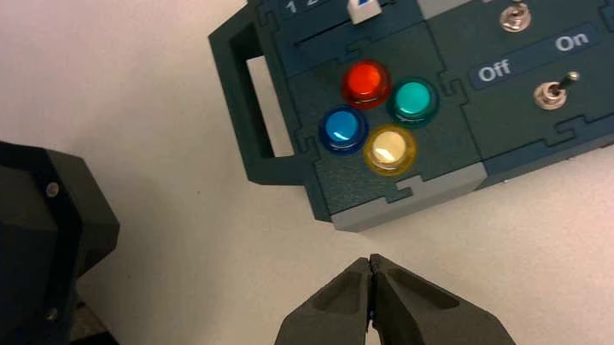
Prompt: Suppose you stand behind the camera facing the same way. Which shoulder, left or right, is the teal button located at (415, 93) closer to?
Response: right

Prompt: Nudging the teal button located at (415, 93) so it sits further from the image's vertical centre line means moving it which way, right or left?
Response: right

